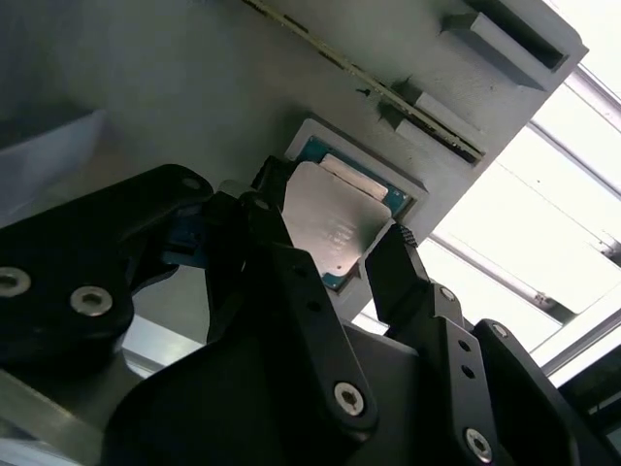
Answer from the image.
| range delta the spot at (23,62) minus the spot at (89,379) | 8 centimeters |
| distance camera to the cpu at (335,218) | 15 centimeters |
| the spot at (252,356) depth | 7 centimeters |
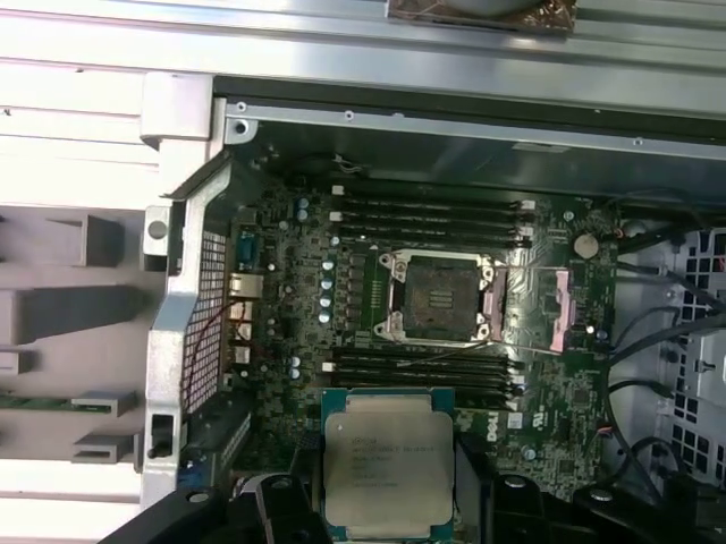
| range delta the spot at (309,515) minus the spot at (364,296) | -27 centimeters |
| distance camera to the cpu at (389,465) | 15 centimeters |
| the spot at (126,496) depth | 37 centimeters |
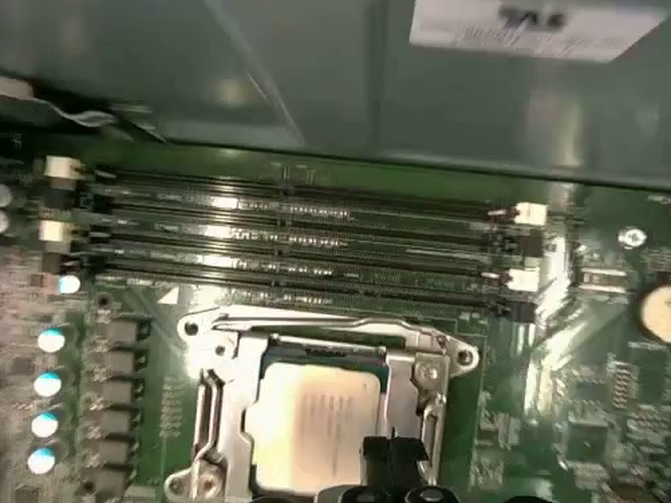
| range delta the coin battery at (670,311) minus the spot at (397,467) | 3 centimeters |
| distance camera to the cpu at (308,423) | 18 centimeters |
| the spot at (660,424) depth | 18 centimeters |
